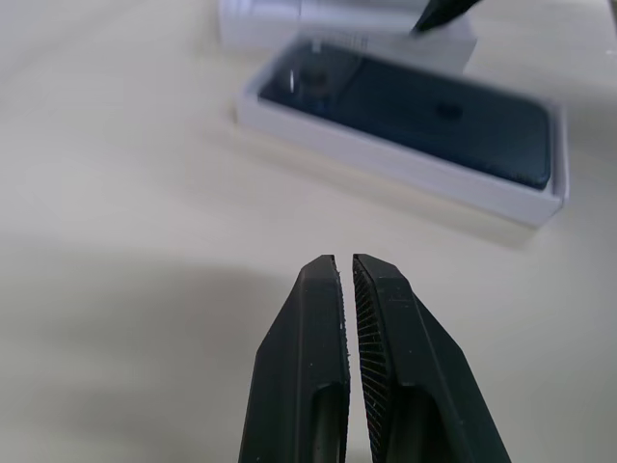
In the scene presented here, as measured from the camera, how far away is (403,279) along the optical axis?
77 millimetres

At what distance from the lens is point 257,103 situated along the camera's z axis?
189 millimetres

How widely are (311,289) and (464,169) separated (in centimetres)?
12.7

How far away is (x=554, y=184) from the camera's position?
17.8cm

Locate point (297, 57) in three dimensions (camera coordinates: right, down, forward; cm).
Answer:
(-0.6, -10.0, 21.4)

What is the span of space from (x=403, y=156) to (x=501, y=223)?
0.06 m

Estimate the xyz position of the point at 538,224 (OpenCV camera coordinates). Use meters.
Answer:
(0.110, -0.004, 0.180)

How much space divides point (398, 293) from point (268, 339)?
0.03 metres

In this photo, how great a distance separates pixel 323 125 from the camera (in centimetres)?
18.4

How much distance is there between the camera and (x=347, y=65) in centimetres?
21.3

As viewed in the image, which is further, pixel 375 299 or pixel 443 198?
pixel 443 198

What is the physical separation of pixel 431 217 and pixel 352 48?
12.1 centimetres

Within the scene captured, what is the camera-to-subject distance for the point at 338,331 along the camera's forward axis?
6.5 centimetres

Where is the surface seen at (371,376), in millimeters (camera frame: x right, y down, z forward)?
(12, 26, 69)

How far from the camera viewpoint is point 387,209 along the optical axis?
18.1 cm

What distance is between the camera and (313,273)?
8.3 centimetres

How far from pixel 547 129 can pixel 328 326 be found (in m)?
0.19

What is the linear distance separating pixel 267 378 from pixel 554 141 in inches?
8.02

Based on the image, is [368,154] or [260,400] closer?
[260,400]

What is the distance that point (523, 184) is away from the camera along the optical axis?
0.567 feet

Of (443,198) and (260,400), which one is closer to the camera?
(260,400)
